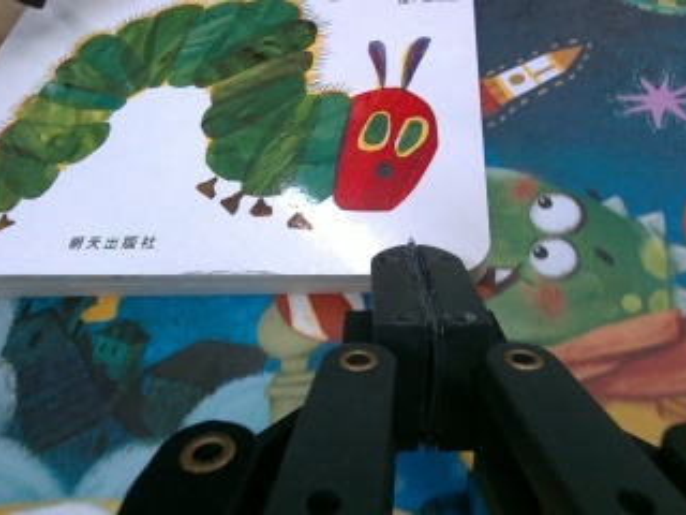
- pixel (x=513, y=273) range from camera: 4.4 in.
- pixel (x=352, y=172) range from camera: 4.6 in.
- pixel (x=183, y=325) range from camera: 5.0 in.
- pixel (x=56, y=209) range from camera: 5.0 in.
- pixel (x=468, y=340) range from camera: 2.7 in.
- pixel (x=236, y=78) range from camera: 5.9 in.
